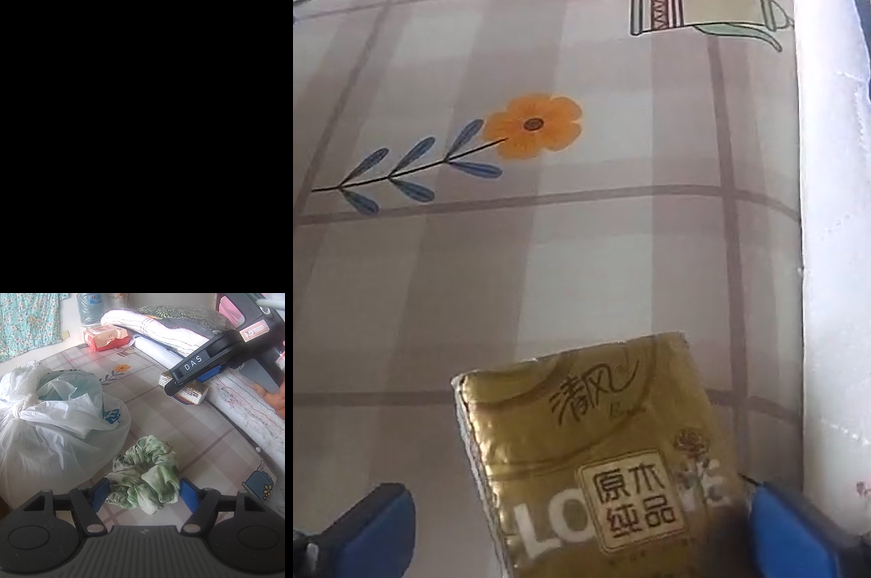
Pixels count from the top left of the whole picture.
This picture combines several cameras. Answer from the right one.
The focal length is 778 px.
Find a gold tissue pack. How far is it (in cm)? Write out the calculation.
Location: (619, 514)
Edges: (498, 550), (738, 478)
Apparent size = sqrt((738 - 498)^2 + (550 - 478)^2) = 251 px
True size: about 4.3 cm
Distance = focal length * true size / apparent size = 778 * 4.3 / 251 = 13.3 cm
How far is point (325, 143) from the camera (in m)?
0.300
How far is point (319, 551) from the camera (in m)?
0.095
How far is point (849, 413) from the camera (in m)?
0.182
